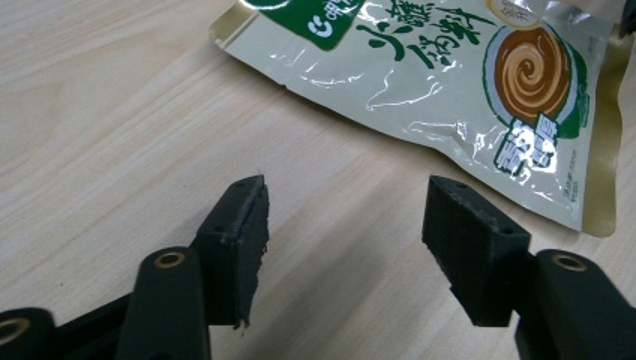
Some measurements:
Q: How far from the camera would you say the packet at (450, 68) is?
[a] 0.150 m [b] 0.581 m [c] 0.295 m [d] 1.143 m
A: a
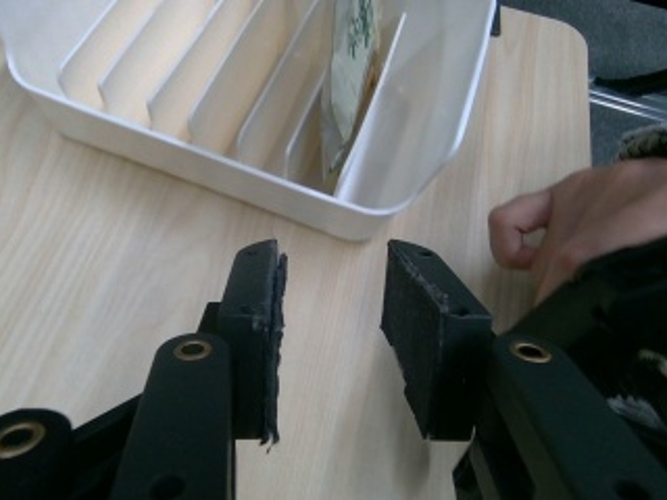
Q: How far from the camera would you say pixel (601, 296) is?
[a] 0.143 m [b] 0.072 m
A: a
